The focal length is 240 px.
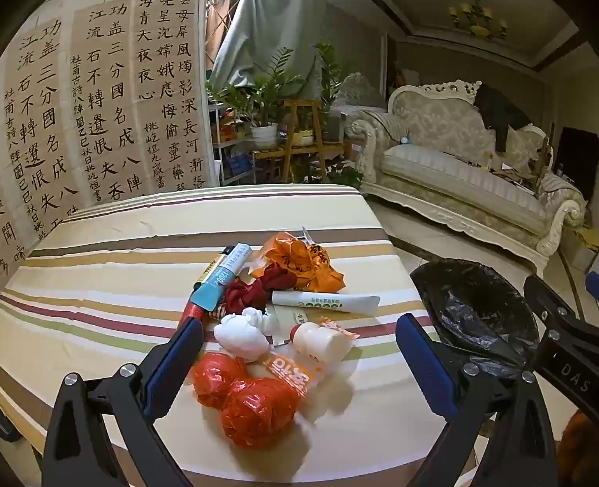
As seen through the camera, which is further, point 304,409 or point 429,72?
point 429,72

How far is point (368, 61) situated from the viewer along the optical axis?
3.214 metres

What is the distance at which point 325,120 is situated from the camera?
4.111 feet

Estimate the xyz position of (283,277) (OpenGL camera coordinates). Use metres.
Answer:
(-0.013, -0.030, -0.203)

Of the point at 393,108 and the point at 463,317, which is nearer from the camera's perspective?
the point at 463,317

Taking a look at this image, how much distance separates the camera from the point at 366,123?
1.473 meters

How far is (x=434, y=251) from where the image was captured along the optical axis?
131.6cm

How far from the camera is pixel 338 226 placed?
0.342 metres

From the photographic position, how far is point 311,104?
114.3 cm

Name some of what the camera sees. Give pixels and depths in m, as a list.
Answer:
- striped table (101, 279): 0.240 m

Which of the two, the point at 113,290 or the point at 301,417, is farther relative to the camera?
the point at 113,290

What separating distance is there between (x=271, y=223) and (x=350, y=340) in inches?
8.40

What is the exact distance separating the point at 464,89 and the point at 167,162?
2.370 m

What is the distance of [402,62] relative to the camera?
3652mm

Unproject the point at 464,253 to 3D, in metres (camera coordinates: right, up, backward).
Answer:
(1.072, -0.056, -1.286)

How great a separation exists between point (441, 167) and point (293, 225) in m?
1.400

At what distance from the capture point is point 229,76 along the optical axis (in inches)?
42.19

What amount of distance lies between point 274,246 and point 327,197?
0.227 metres
